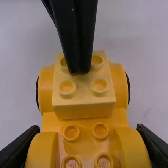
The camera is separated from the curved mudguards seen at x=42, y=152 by 2.6 inches.
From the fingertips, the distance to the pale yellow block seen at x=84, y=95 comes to 1.3 inches.
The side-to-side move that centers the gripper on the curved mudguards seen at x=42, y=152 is 0.8 inches left.
